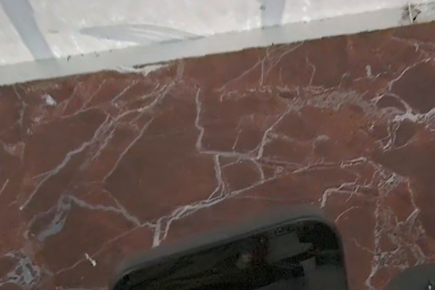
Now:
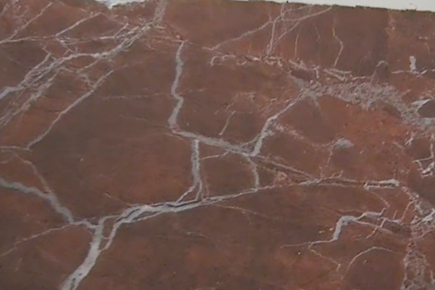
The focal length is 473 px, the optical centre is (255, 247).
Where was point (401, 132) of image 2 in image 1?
[364, 122]
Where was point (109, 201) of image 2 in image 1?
[162, 206]
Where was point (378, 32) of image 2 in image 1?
[340, 53]
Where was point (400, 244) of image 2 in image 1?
[371, 201]
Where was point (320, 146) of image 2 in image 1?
[306, 143]
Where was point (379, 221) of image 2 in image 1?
[354, 188]
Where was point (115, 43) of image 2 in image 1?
[152, 99]
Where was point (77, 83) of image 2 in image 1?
[130, 131]
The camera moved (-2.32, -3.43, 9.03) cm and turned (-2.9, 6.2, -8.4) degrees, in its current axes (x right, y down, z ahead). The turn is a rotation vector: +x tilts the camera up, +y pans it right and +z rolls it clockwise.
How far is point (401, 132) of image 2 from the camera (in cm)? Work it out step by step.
In image 1: (364, 122)
Lens distortion: small, but non-square pixels can throw off triangulation
Depth ≈ 25.3 cm
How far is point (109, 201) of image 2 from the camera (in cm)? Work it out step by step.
In image 1: (162, 206)
Lens distortion: small
With the camera's turn undone = (162, 206) rotated by (2.9, -6.2, 8.4) degrees = (116, 163)
Parallax in y = 163 − 201 = -38 px
Pixels from centre = 163 − 247 = -84 px
Depth = (focal length × move down − pixels from centre × move ahead) / parallax = (473 × (-3.43) − (-84) × 9.03) / (-38) = (-1622.39 − (-758.52)) / (-38) = -863.87 / (-38) = 22.7 cm
